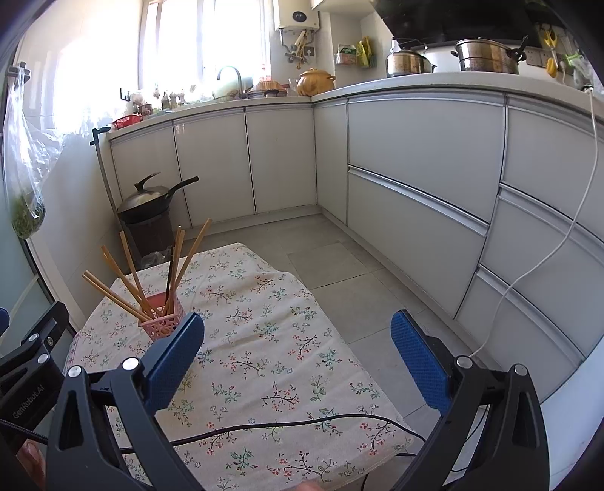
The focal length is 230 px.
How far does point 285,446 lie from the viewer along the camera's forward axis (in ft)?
0.748

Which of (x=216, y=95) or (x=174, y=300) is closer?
(x=174, y=300)

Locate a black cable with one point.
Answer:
(286, 424)

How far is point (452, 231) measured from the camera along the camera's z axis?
0.557m

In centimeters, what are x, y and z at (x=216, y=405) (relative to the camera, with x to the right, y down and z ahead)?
(-12.4, 23.9, 28.3)

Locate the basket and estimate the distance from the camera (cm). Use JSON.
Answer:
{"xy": [162, 325], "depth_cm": 32.8}

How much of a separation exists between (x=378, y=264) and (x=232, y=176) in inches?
36.09

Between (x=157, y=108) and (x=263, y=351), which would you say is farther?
(x=157, y=108)

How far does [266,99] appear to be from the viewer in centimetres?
109.6

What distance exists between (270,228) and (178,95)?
4.301 feet

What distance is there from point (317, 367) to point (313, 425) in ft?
0.340

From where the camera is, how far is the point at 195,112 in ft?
3.305

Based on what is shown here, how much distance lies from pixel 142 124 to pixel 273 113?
0.746 meters

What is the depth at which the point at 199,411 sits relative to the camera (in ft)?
0.889

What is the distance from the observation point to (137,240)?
3.213 feet

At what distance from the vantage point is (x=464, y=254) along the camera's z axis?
524mm

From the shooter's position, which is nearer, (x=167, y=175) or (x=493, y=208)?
(x=493, y=208)

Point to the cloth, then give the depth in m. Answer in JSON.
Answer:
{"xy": [264, 340], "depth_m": 0.401}

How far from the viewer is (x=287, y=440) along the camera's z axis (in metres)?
0.237

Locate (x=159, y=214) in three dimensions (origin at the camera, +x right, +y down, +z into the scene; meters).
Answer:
(-0.669, -0.170, 0.978)
